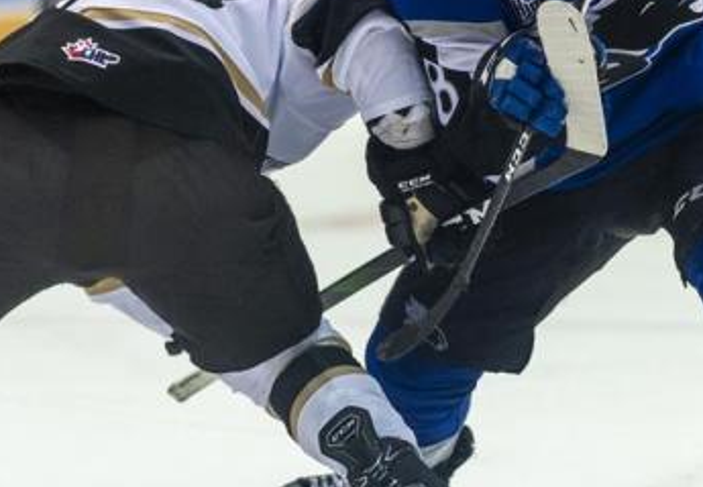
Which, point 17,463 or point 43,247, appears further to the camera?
point 17,463

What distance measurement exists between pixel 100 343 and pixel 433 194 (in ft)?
10.8

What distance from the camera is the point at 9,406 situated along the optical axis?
838cm

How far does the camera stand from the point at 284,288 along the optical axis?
5975 millimetres

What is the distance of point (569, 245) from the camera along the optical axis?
639 centimetres

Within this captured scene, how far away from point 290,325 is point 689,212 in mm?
454

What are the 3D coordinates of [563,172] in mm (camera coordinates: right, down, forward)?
(231, -78, 6079)

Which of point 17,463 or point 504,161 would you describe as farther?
point 17,463

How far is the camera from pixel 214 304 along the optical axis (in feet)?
19.3

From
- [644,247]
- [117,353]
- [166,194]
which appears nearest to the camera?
[166,194]

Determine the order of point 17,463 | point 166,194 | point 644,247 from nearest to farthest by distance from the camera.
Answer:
point 166,194
point 17,463
point 644,247

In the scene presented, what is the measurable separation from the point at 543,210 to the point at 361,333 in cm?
306

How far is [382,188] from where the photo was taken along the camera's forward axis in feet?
20.2

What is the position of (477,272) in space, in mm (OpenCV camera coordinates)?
(146, 33, 6449)

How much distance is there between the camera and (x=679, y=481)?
730cm

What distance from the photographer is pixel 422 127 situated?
5.99 meters

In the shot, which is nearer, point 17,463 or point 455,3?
point 455,3

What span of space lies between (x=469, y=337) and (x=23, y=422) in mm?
1785

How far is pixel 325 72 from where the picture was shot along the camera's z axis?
6.00 metres

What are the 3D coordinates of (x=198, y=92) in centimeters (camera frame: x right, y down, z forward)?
(-16, -16, 590)

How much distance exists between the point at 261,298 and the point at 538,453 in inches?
71.0

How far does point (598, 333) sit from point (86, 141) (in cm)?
366

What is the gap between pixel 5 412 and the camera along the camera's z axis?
8290 millimetres
